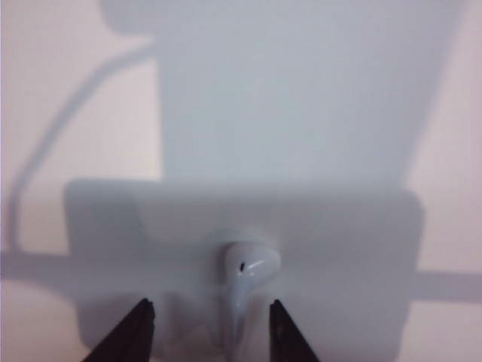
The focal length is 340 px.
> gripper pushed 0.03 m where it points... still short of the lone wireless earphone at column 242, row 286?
No
